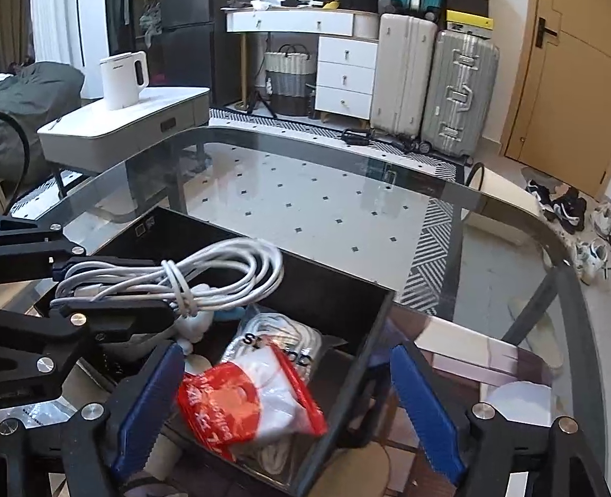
- nearer item, the point at (260, 49) vs the point at (365, 163): the point at (365, 163)
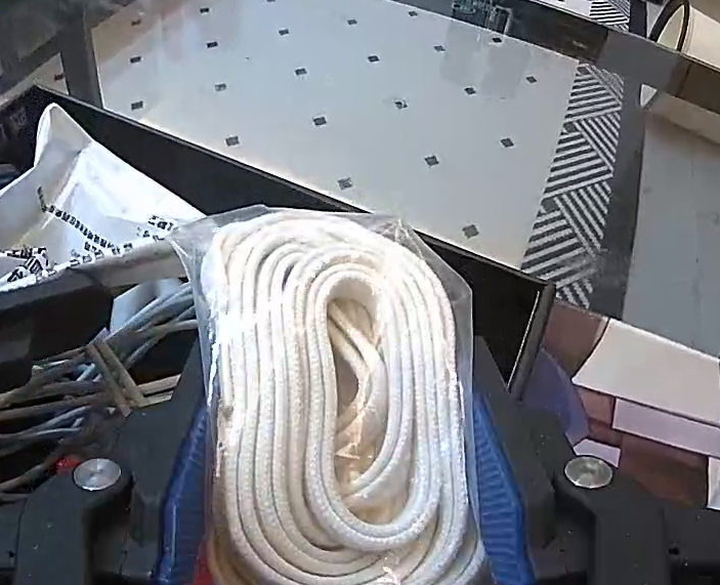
- nearer item, the point at (533, 49) vs the point at (390, 152): the point at (390, 152)
